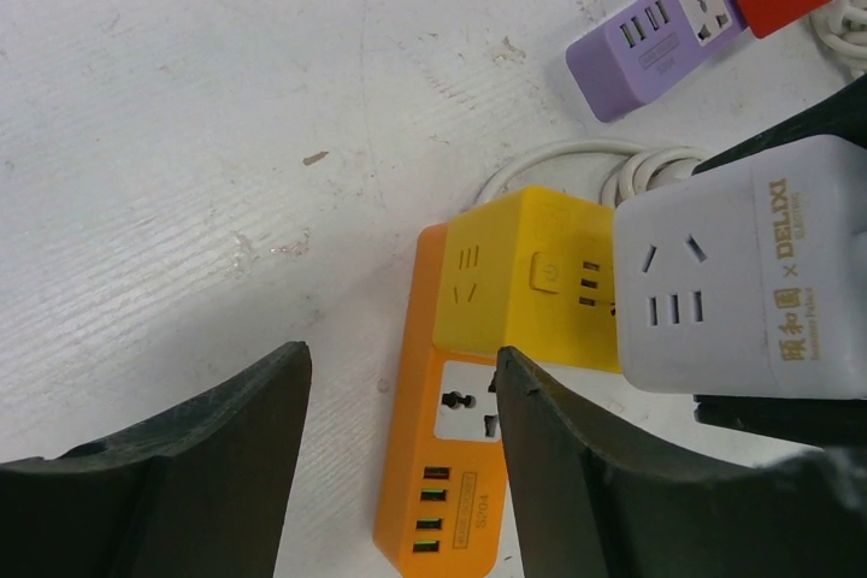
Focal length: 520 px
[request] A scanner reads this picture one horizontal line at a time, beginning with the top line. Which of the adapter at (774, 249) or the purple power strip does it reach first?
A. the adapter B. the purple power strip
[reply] B
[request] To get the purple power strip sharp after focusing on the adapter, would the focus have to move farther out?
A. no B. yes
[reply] B
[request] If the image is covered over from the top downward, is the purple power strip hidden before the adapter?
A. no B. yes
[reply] B
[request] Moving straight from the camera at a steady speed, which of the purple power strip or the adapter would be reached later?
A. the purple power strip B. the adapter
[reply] A
